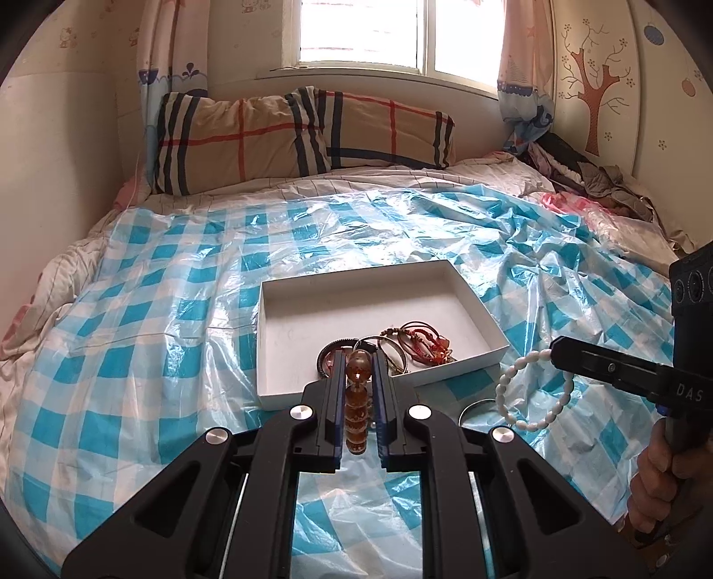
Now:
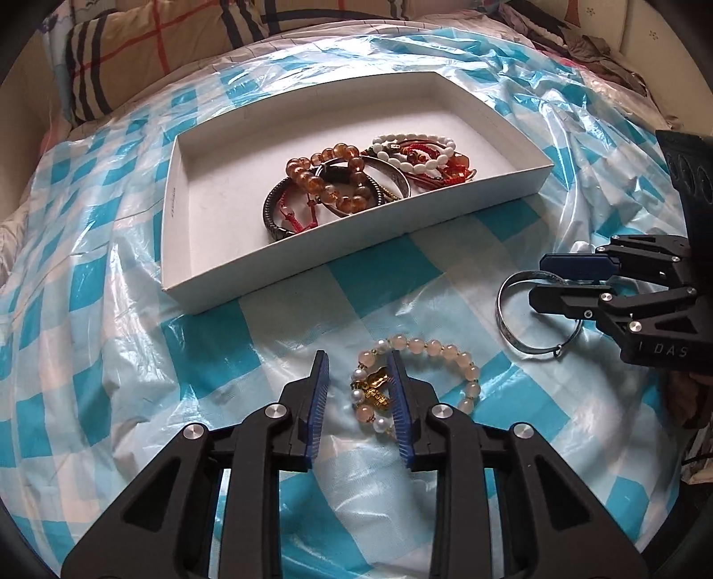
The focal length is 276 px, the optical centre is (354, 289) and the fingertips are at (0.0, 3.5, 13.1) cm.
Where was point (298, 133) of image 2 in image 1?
[347, 304]
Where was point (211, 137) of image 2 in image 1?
[286, 290]
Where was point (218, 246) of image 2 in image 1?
[285, 374]
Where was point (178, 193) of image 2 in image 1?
[262, 329]
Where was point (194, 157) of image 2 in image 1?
[270, 300]
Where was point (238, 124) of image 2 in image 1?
[305, 286]
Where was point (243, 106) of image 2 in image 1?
[309, 271]
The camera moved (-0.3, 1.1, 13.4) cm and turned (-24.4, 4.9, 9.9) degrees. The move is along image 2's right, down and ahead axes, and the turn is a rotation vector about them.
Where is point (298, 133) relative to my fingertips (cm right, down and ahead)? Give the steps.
Same point in image 1: (347, 304)
Lens distortion: too large to triangulate
Depth ~ 22.5 cm
Right of the camera ~ -5.2 cm
Down from the camera ~ -14.7 cm
From the fingertips = (right, down, depth) - fingertips = (-5.2, -14.7, 22.5) - (0.0, 3.5, 13.1) = (-5.2, -18.2, 9.4) cm
Would closing now pinch that exact spot? no
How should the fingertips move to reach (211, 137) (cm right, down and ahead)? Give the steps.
Same point in image 1: (286, 290)
Lens distortion: too large to triangulate
Depth ~ 21.0 cm
Right of the camera ~ -13.8 cm
Down from the camera ~ -14.8 cm
From the fingertips = (right, down, depth) - fingertips = (-13.8, -14.8, 21.0) - (0.0, 3.5, 13.1) = (-13.8, -18.3, 7.9) cm
Would closing now pinch that exact spot? no
